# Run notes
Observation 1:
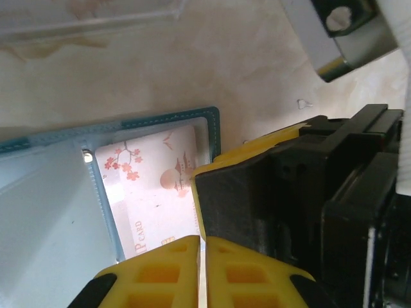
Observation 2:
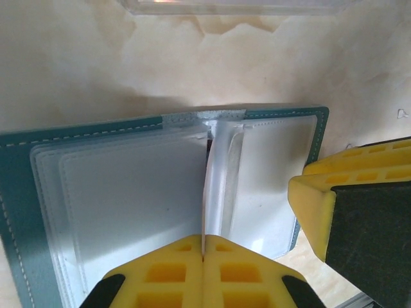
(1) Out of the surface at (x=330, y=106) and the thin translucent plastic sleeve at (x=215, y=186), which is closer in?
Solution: the thin translucent plastic sleeve at (x=215, y=186)
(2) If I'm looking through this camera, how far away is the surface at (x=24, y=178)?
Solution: 8.5 cm
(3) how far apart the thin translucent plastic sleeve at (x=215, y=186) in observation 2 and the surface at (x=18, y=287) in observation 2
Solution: 9.3 cm
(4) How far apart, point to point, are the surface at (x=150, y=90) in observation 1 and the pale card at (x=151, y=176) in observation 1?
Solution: 4.7 cm
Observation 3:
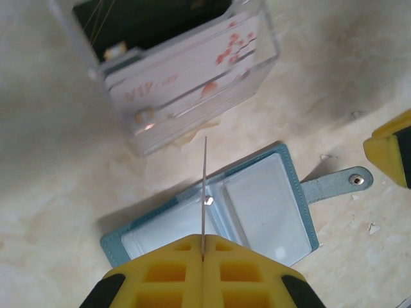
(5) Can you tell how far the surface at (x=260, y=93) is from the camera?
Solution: 20.1 cm
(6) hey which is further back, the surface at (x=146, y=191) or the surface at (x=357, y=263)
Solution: the surface at (x=357, y=263)
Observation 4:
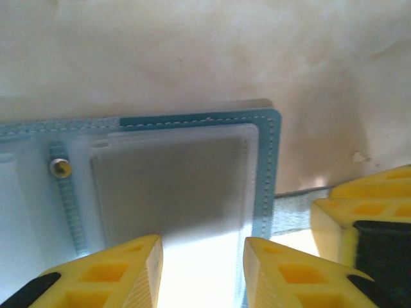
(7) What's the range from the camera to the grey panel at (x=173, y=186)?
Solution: 9.7 cm
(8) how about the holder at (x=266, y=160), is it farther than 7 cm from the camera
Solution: yes
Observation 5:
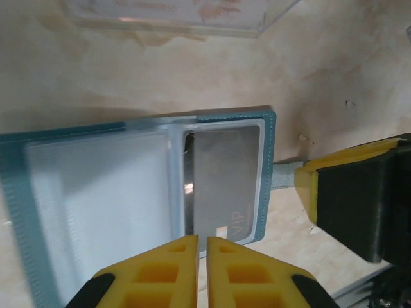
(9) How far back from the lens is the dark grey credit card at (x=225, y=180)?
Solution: 16.6 cm
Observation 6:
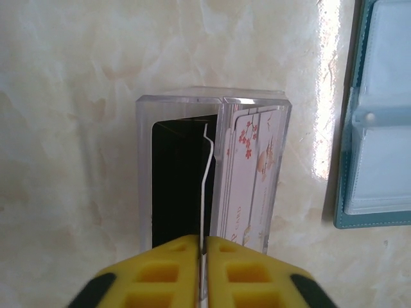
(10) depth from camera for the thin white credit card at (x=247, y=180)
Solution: 13.6 cm
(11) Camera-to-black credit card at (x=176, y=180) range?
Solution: 11.0 cm
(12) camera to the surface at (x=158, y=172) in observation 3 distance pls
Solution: 18.2 cm
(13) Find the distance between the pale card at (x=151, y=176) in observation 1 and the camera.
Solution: 14.1 cm
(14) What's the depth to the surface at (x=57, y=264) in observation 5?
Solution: 14.7 cm
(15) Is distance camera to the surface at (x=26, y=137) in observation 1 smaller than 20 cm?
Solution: yes
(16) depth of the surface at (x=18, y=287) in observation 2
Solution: 10.2 cm
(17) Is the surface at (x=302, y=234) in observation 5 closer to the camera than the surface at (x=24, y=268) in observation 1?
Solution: no
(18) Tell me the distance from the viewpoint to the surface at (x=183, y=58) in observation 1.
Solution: 13.5 cm
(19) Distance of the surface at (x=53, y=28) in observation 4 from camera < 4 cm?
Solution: no
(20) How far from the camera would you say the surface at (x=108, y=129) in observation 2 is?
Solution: 9.4 cm
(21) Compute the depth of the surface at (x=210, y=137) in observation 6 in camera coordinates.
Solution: 10.9 cm
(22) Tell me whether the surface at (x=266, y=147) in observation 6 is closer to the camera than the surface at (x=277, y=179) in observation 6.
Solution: yes
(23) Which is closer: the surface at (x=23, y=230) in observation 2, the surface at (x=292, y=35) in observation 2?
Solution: the surface at (x=23, y=230) in observation 2
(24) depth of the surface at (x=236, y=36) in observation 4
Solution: 8.4 cm
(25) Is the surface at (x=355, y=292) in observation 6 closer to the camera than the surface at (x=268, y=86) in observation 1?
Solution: no
